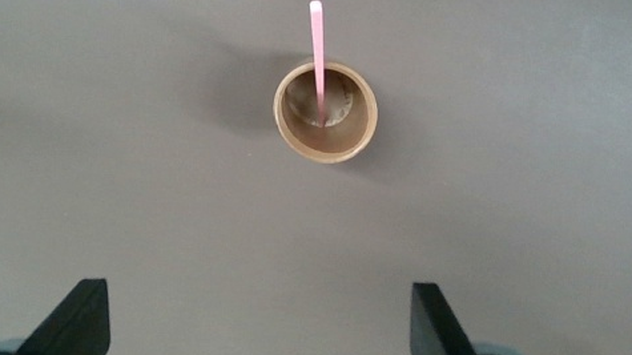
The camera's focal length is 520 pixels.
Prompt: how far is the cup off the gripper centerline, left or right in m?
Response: 0.058 metres to the right

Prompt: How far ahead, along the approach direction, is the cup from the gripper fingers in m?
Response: Approx. 0.315 metres

